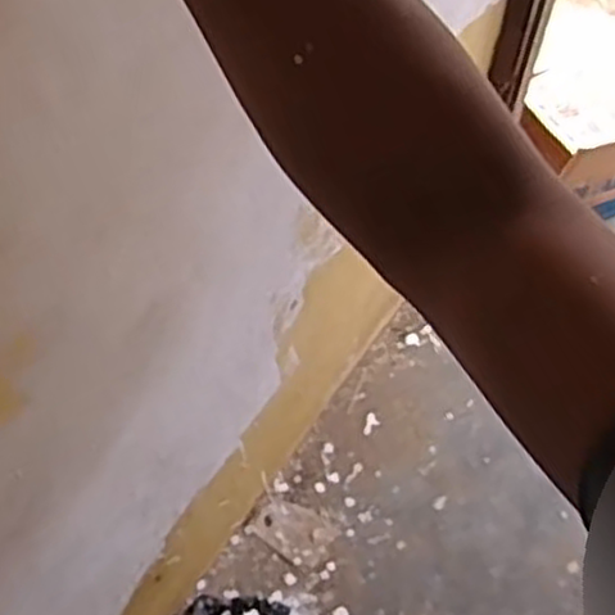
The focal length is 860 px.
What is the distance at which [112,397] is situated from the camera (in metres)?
0.85

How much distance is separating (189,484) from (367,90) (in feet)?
3.18

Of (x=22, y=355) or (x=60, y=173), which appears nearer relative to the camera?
(x=60, y=173)

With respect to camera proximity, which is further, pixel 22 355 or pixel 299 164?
pixel 22 355

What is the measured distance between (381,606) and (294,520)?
0.626 ft

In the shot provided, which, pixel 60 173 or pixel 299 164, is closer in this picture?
pixel 299 164

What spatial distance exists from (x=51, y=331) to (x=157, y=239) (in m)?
0.13

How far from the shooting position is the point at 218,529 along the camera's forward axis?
4.637 ft

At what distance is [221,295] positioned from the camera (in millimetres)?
974

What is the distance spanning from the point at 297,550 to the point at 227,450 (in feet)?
1.12

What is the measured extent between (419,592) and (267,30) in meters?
1.32

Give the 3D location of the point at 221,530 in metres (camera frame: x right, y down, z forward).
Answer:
(-0.145, 0.354, 1.429)

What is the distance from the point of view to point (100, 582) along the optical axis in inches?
42.73

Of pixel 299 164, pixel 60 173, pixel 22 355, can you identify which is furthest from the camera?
pixel 22 355

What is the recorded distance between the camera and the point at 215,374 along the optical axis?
108.8 centimetres

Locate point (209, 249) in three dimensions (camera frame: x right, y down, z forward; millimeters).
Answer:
(-102, -60, 876)

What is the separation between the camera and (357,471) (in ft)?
5.21

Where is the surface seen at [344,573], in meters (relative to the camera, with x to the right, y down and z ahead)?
(0.052, 0.437, 1.526)

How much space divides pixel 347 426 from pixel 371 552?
210mm

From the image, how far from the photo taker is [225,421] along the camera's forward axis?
1206 mm

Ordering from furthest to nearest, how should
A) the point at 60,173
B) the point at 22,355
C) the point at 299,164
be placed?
1. the point at 22,355
2. the point at 60,173
3. the point at 299,164

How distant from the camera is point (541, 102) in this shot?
1.94 meters

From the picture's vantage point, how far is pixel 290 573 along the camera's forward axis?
1.52 metres
